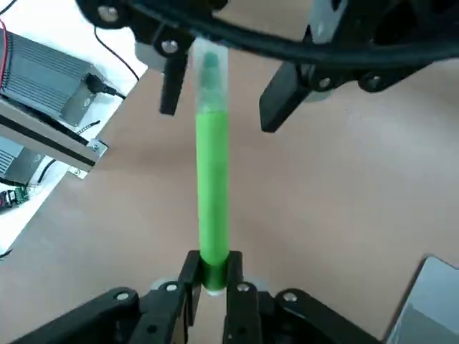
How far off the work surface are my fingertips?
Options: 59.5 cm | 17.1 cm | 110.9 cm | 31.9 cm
31.9 cm
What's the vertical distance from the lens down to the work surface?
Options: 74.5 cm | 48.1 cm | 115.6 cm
48.1 cm
